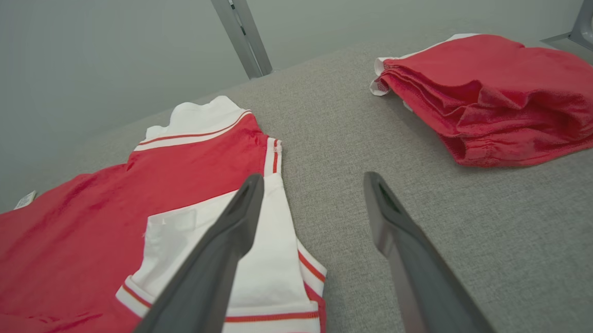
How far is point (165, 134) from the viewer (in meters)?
0.33

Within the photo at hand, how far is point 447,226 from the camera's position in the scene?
0.567 ft

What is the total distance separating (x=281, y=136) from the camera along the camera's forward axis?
0.915 ft

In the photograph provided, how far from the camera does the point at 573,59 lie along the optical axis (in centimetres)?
20.2

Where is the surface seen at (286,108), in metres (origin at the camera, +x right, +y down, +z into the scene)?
(-0.012, -0.073, 0.316)

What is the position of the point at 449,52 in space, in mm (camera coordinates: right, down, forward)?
(155, -116, 244)

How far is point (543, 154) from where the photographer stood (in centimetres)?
18.0

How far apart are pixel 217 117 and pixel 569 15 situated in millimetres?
1059

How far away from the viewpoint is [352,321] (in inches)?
6.17

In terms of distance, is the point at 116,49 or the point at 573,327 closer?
the point at 573,327

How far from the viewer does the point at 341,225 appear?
0.19m

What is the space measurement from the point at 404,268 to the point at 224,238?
2.02 inches

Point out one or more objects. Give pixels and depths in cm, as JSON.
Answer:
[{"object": "garment", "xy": [79, 222], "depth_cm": 27.5}]

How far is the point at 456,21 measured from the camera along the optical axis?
38.4cm

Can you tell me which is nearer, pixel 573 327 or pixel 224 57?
pixel 573 327

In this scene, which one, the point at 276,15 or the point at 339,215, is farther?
the point at 276,15

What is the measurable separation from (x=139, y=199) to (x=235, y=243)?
24.0cm

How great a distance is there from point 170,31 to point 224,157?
520 millimetres
